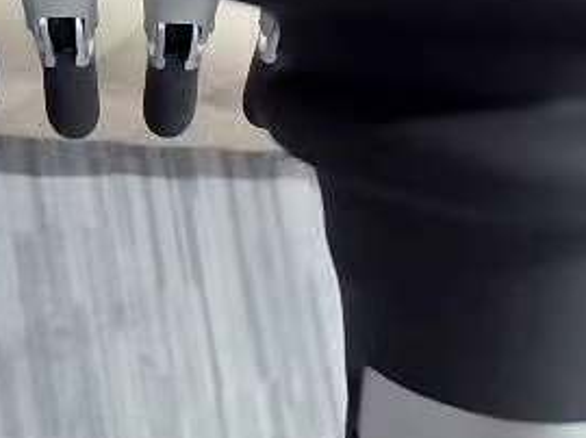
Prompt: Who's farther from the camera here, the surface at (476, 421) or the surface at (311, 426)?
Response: the surface at (311, 426)

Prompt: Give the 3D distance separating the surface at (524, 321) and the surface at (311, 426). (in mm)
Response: 1081 mm

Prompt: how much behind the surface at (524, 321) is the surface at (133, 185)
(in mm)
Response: 811 mm

